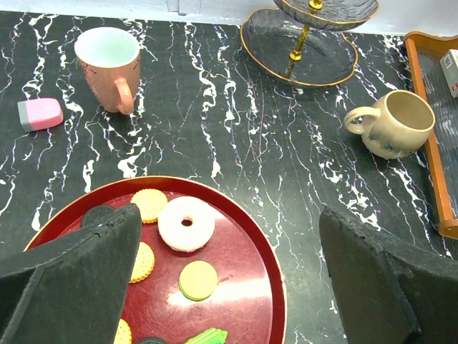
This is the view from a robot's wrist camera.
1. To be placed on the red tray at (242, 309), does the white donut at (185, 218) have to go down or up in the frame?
down
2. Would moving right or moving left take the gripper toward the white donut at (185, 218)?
left
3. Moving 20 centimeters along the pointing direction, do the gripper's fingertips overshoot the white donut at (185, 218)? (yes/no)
Yes
